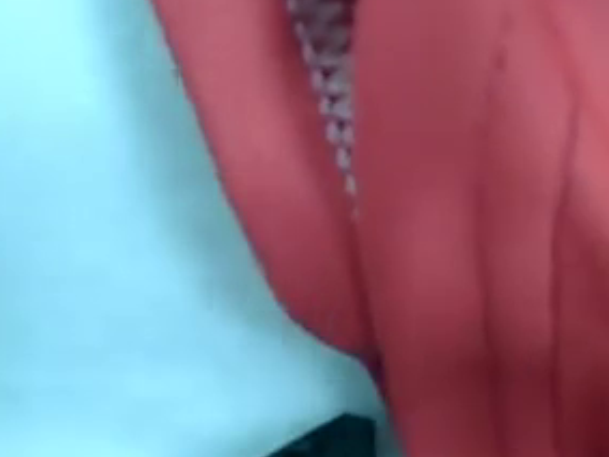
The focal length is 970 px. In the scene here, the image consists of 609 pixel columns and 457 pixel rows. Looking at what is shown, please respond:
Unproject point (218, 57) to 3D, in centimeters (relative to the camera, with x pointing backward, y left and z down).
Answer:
(-9.1, 0.8, -1.5)

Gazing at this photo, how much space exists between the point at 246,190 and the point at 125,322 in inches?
0.88

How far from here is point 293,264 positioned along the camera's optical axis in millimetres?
99

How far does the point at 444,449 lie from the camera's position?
108 millimetres

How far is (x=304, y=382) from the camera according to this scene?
0.11m

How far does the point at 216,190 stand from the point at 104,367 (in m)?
0.03

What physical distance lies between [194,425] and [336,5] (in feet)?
0.17

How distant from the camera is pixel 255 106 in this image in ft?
0.30

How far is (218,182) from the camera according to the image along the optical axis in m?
0.10

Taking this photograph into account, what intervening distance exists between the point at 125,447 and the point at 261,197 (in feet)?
0.12

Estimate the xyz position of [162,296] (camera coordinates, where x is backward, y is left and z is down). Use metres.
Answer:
(-0.105, 0.015, 0.007)

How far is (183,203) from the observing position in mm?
101

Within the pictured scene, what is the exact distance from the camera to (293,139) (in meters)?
0.09

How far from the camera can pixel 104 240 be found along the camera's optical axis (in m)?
0.10

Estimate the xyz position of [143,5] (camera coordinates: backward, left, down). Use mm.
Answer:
(-94, 15, -20)

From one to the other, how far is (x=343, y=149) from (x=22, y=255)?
0.04m

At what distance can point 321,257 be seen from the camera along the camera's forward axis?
9.9cm
